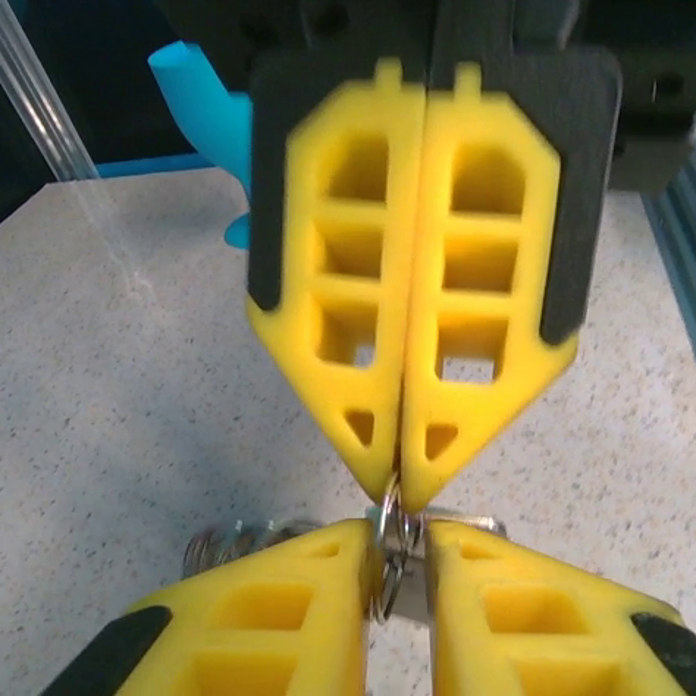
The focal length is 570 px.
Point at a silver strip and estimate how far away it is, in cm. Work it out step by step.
Location: (12, 58)
Edges: (6, 93), (45, 70)
Apparent span = √((45 − 6)² + (93 − 70)²) = 45 px
True span ≈ 5.4 cm
Distance = focal length × true span ÷ apparent span = 570 × 5.4 ÷ 45 = 68.4 cm
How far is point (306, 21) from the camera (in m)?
0.085
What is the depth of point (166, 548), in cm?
31.0
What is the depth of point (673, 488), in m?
0.289
